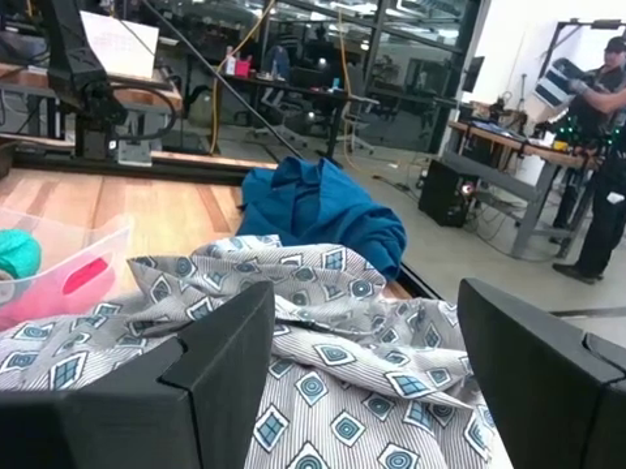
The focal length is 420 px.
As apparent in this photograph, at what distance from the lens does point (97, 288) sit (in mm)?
362

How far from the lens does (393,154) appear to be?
5.065 metres

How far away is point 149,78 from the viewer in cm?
186.8

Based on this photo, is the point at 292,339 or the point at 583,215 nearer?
the point at 292,339

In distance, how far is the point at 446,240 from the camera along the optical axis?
10.302 ft

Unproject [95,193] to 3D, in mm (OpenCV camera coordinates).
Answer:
(-306, -58, 618)

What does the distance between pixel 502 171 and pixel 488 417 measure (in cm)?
344.2

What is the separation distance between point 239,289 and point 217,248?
3.9 cm

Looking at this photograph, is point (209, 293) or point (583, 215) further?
point (583, 215)

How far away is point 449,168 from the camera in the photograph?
3361 millimetres

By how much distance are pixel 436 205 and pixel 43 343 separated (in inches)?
135.56

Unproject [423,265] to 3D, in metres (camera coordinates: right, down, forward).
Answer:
(0.696, 0.193, 2.655)

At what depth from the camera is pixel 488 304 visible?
89 millimetres

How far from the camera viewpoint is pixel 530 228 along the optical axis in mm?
3016

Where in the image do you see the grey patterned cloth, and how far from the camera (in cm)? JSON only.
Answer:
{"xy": [312, 378], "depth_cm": 22.5}

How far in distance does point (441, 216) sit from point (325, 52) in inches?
89.15

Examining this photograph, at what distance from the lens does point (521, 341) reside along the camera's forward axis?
0.253 feet

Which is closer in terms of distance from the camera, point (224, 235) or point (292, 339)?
point (292, 339)
